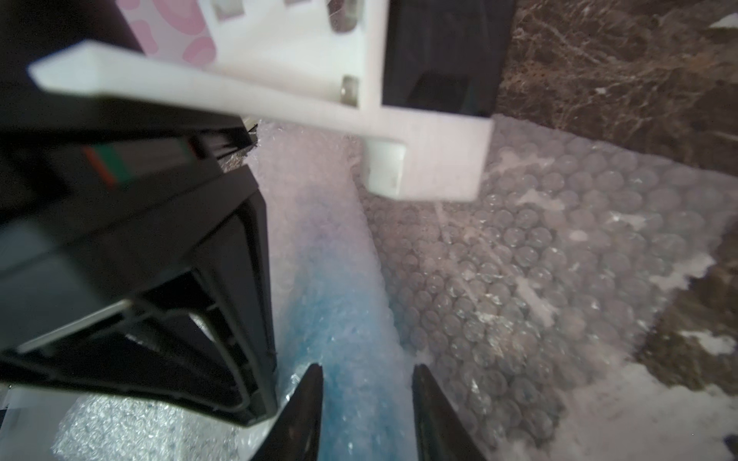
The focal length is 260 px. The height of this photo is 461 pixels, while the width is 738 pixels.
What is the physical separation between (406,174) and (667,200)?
127 millimetres

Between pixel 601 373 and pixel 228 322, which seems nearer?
pixel 228 322

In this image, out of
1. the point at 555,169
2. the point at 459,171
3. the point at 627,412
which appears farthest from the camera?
the point at 555,169

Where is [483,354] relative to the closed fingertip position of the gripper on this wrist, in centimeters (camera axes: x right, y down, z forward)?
(5.6, 0.5, 2.9)

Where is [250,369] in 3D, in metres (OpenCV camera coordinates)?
(-0.039, 0.044, 0.087)

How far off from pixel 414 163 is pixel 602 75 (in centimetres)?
15.4

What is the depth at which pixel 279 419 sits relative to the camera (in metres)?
0.07

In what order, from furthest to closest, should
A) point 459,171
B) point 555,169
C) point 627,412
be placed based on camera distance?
point 555,169
point 627,412
point 459,171

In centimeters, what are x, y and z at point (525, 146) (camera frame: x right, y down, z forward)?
(9.1, -4.5, 14.8)

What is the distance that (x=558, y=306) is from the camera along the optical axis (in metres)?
0.12

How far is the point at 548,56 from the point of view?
0.523ft

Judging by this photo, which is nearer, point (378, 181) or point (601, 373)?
point (378, 181)

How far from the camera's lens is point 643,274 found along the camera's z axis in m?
0.10

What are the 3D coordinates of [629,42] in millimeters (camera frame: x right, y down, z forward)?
(141, -94, 138)

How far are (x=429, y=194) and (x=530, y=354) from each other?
9.7 cm

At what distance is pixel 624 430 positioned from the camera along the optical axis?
9.4 cm

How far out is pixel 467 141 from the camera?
2.44 inches

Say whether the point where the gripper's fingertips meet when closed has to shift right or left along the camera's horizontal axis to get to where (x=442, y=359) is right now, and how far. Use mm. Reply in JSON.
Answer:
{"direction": "right", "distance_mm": 38}

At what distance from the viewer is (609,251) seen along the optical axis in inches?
4.44

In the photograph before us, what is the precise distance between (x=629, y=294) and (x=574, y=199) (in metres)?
0.04

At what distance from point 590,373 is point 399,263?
0.10m

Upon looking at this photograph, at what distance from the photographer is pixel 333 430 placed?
107mm

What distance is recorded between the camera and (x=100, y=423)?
279mm

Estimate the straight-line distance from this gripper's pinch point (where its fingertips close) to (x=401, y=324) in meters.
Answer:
0.06

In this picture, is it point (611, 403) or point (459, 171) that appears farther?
point (611, 403)

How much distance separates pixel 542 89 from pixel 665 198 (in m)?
0.08

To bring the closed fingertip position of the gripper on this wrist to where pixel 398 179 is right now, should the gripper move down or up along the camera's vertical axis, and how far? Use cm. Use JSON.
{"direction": "up", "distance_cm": 6.2}
